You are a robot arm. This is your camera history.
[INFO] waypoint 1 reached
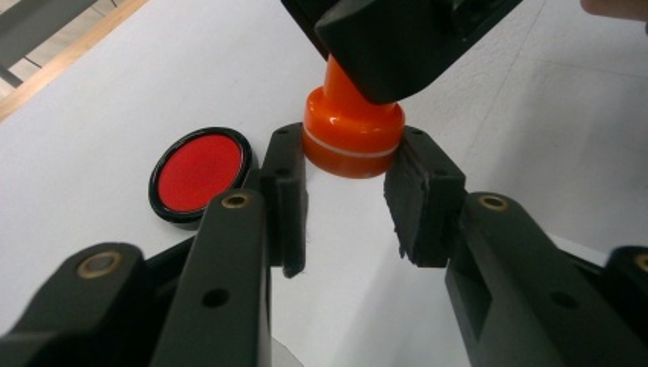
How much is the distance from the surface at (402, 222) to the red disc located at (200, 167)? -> 0.149 m
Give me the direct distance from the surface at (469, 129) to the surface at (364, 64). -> 0.144 m
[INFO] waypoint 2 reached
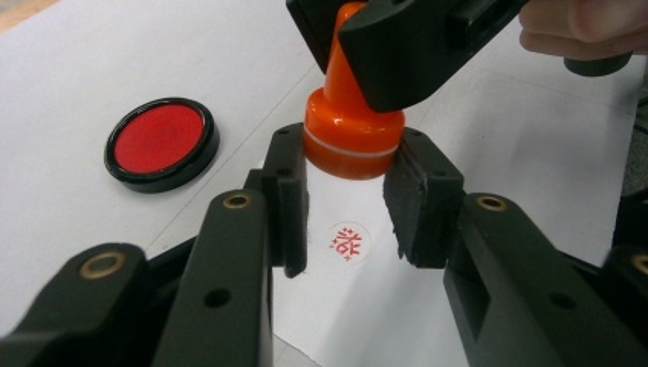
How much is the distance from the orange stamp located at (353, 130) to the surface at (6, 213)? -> 0.232 m
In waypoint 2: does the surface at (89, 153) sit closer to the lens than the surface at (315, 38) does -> no
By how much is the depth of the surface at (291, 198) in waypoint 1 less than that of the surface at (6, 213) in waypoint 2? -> 0.119 m
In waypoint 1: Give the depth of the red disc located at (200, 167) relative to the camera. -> 0.204 m
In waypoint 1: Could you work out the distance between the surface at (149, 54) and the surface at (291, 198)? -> 0.311 m
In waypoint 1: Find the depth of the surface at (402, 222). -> 0.094 m
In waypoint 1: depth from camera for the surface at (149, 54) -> 0.314 m
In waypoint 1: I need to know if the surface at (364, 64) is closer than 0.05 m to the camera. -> no
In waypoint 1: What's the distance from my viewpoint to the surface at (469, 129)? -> 0.186 m
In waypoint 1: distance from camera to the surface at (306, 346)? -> 0.147 m
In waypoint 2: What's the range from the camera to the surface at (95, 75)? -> 0.265 m
